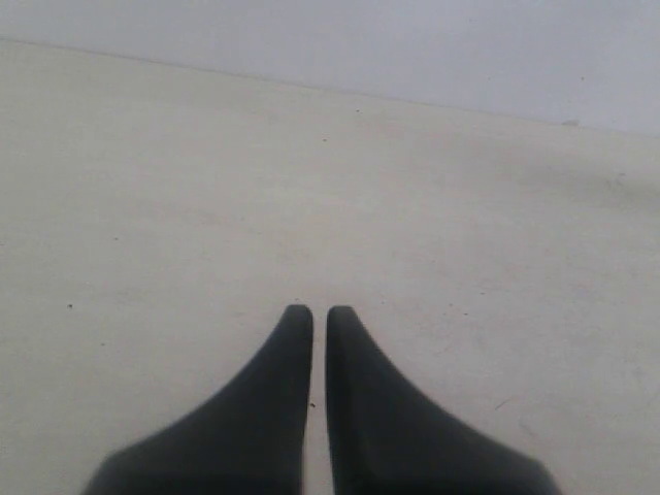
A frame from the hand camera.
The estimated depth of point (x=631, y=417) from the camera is 0.324m.
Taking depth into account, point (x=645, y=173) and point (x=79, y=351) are 0.625m apart.
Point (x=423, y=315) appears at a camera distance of 0.366m.
